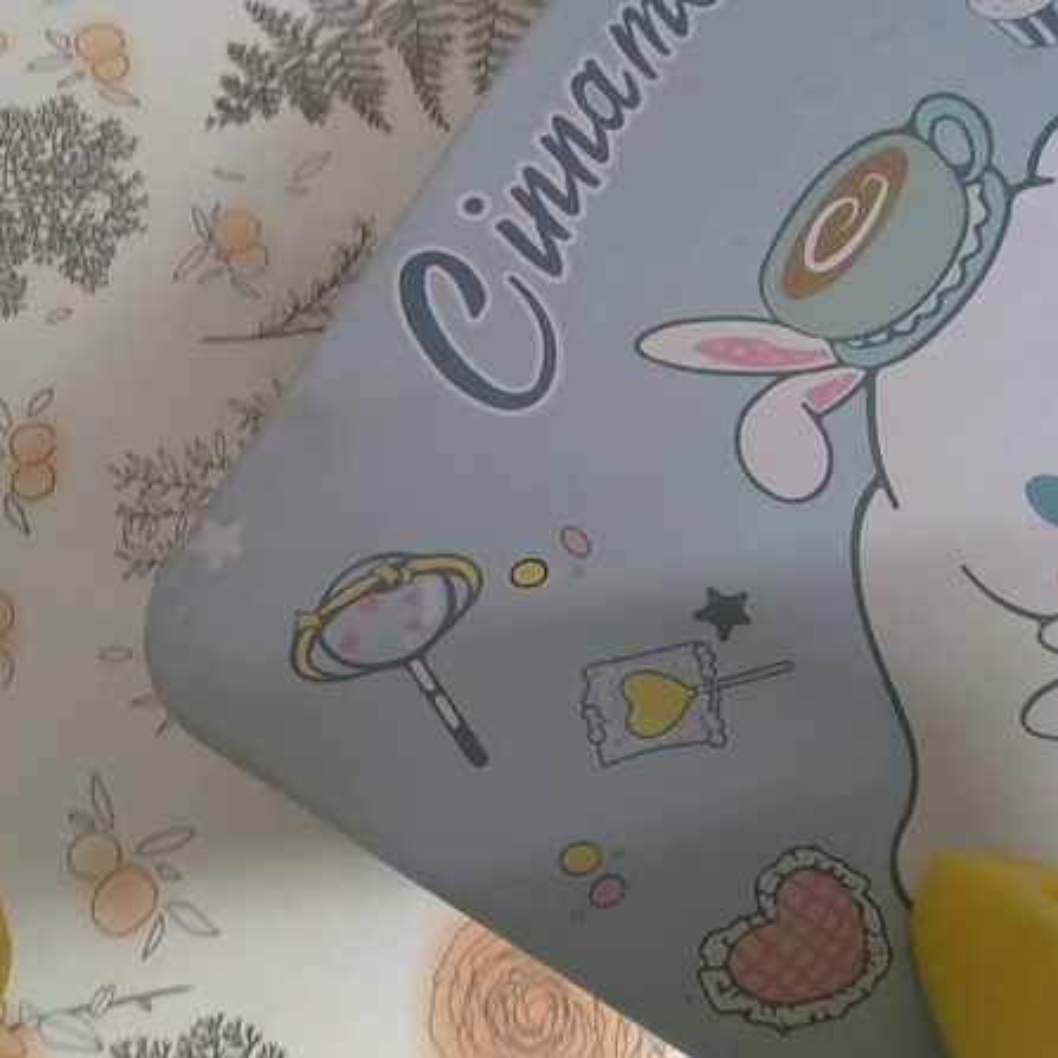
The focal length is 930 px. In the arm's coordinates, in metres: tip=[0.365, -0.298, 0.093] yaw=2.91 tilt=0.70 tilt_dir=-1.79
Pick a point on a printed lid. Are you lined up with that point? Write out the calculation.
Printed lid: at (626, 592)
Spot straight below the gripper: (461, 906)
Offset right in the image: about 0.018 m
Offset up in the image: about 0.032 m
Image right, in the arm's axes = (cos(yaw), sin(yaw)) = (cos(2.91), sin(2.91)) = (-0.973, 0.230)
Image up, in the arm's axes = (-sin(yaw), cos(yaw)) = (-0.230, -0.973)
Move = offset right * image right + offset up * image up = 0.018 * (-0.973, 0.230) + 0.032 * (-0.230, -0.973) = (-0.025, -0.027) m
Target = tip + move = (0.365, -0.298) + (-0.025, -0.027) = (0.340, -0.325) m
Distance to move = sqrt((-0.025)^2 + (-0.027)^2) = 0.037 m
Lined up (within 0.02 m)? 0.037 >= 0.02, so no
